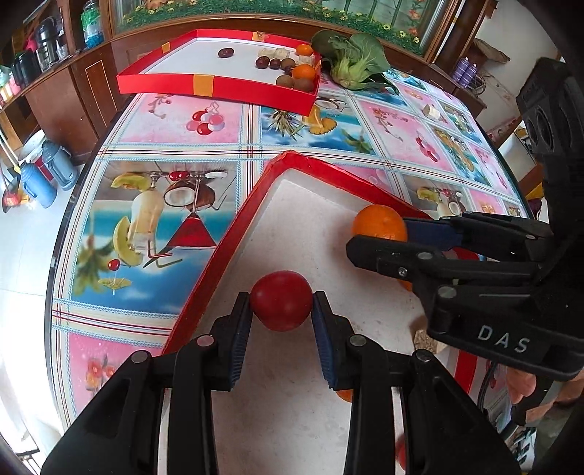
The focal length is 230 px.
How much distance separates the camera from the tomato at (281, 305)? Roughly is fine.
0.10 metres
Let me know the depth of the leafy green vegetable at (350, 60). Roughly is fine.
0.24 metres
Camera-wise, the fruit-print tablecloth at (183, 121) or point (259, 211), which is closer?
point (259, 211)
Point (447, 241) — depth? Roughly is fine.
0.11 metres
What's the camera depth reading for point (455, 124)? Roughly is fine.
0.35 metres
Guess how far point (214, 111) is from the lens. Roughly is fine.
0.21 metres
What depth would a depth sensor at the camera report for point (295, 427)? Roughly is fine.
0.10 metres
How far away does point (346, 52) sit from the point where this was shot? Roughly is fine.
0.23 metres
